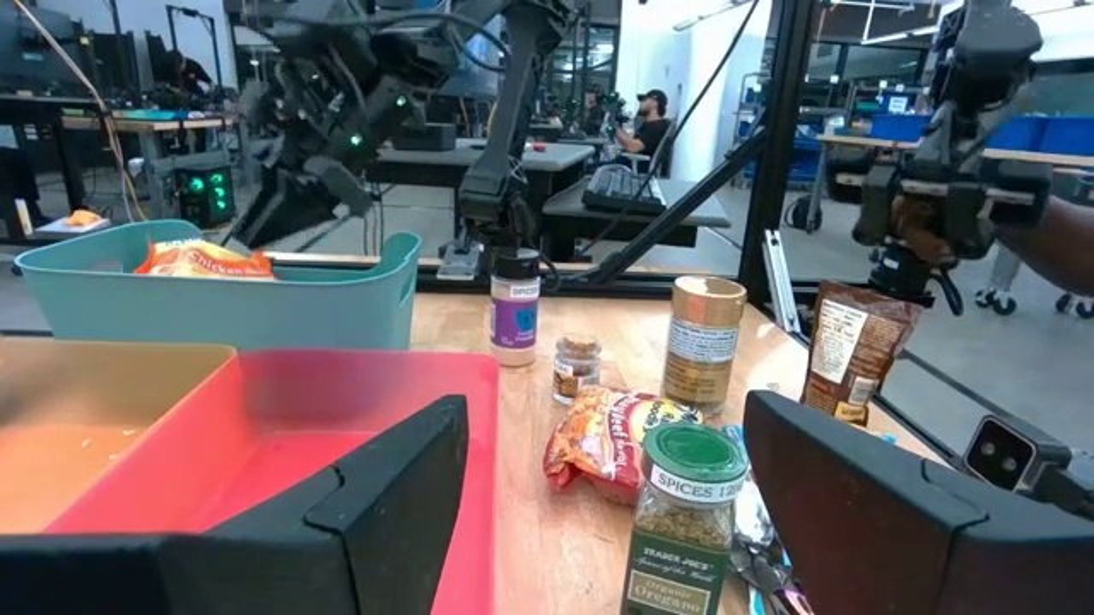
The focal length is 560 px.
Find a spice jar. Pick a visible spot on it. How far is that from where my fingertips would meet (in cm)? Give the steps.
Where the fingertips would meet: at (603, 409), depth ≈ 11.0 cm
Spice jar: at (693, 460), depth ≈ 22.1 cm
Ahead = object depth - fingertip depth = 22.1 - 11.0 = 11.1 cm
Right of the fingertips ≈ 4.6 cm
Down from the fingertips ≈ 4.0 cm
Total distance = √(ahead² + right² + down²) = √(11.1² + 4.6² + 4.0²) = 12.7 cm
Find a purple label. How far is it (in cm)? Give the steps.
Position in the image: (510, 313)
Opposite edges: (513, 301), (513, 347)
Size in the image = 347 - 301 = 46 px
Actual size ≈ 4.6 cm
Distance = focal length · actual size / size in the image = 560 · 4.6 / 46 = 56.0 cm
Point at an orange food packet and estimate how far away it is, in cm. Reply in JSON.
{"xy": [192, 257], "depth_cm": 45.2}
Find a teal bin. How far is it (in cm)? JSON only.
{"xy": [329, 308], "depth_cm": 39.0}
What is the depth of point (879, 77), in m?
4.41
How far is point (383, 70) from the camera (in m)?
0.51
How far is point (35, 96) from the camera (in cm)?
328.3
